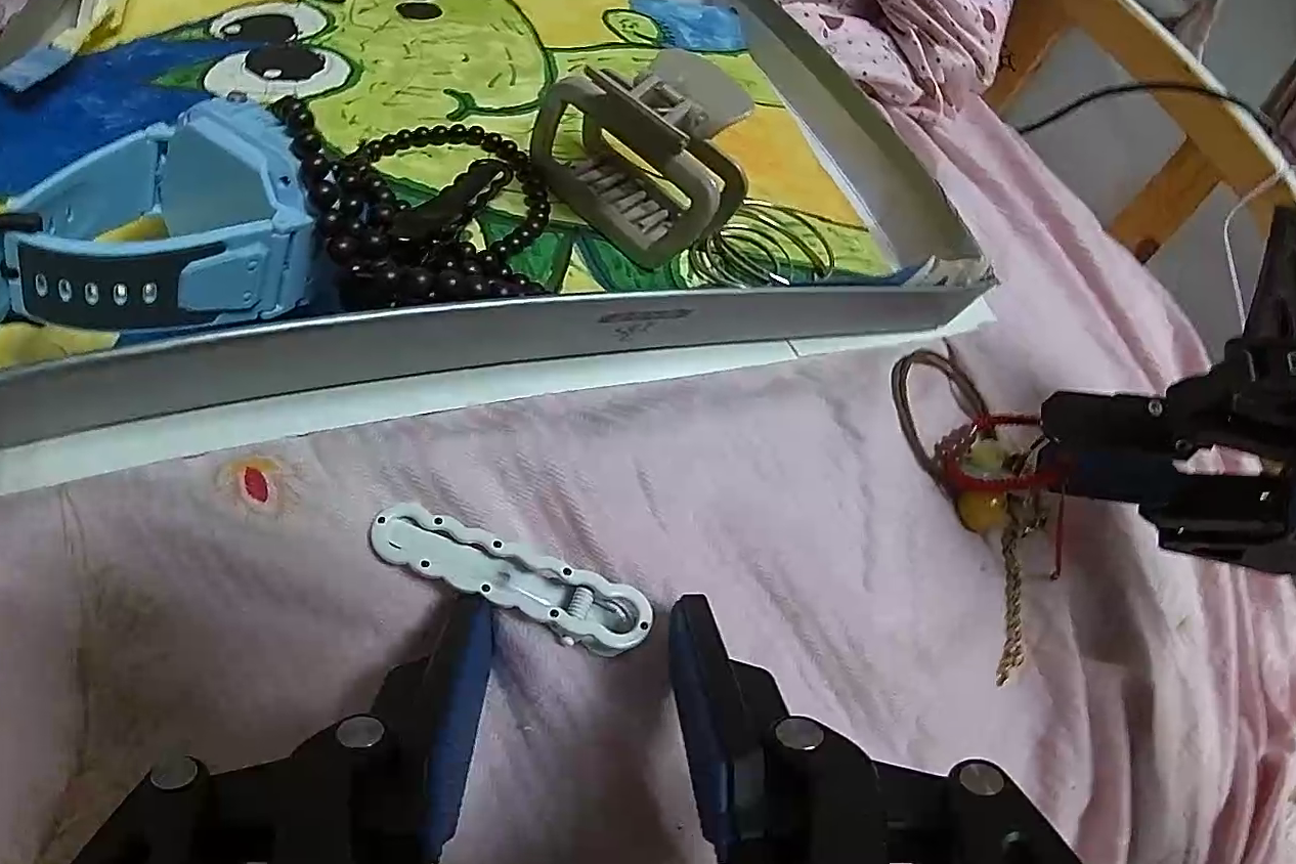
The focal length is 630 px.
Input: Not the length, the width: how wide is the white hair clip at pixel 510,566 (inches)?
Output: approx. 0.5 in
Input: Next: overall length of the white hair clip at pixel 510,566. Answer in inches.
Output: approx. 2.3 in
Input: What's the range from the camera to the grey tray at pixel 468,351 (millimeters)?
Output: approx. 129 mm
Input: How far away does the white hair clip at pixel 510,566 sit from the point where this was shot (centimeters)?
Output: approx. 12.1 cm
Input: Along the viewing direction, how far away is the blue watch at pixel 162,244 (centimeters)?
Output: approx. 8.9 cm
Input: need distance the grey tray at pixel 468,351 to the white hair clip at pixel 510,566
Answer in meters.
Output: approx. 0.045 m
